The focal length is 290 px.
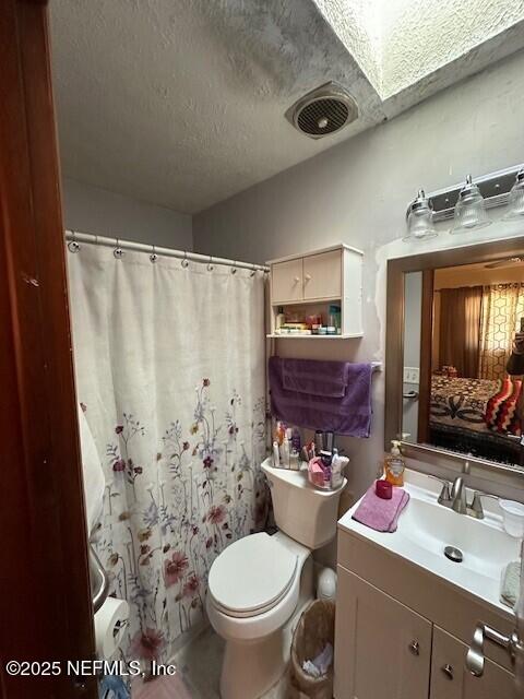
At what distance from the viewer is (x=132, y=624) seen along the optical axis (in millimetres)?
1280

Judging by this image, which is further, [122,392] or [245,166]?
[245,166]

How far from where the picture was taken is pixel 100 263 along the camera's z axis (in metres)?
1.11

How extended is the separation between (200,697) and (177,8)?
97.5 inches

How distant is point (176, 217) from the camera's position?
2.13 meters

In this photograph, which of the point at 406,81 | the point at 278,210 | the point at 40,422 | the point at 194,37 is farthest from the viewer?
the point at 278,210

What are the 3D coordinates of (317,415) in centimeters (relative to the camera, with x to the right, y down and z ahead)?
(29, 35, 154)

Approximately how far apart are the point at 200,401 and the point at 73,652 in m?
1.02

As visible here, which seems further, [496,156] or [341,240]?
[341,240]

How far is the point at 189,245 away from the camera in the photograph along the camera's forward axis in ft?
7.36

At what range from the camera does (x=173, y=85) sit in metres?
1.06

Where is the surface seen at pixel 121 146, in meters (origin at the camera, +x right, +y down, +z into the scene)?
(-0.68, -0.97, 1.39)

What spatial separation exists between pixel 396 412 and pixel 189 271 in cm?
116

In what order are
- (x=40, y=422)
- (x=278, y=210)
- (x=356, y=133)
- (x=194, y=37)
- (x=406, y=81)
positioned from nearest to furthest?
1. (x=40, y=422)
2. (x=194, y=37)
3. (x=406, y=81)
4. (x=356, y=133)
5. (x=278, y=210)

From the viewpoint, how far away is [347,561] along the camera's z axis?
3.42 ft

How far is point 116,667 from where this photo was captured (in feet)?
2.94

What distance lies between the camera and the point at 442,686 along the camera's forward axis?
2.80 feet

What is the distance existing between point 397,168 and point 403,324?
0.67 m

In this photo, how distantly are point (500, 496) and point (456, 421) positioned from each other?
287mm

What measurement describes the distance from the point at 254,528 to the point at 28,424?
1751mm

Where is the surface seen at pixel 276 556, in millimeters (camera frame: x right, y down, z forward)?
(69, 969, 1356)

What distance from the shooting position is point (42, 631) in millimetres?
395

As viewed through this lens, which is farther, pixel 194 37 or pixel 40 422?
pixel 194 37
